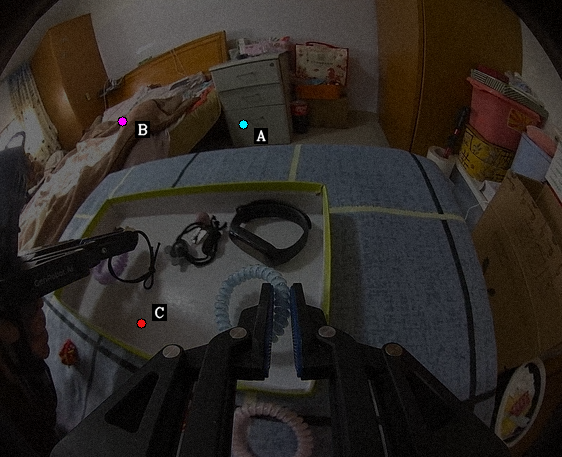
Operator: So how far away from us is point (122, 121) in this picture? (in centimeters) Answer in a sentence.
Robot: Seen from the camera, point (122, 121) lies at a depth of 94.2 cm.
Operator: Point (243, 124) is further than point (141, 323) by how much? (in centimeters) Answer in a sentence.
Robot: In this image, point (243, 124) is behind point (141, 323) by roughly 104.4 cm.
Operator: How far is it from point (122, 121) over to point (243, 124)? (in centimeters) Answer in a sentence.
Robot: A straight line from point (122, 121) to point (243, 124) would be 80.1 cm long.
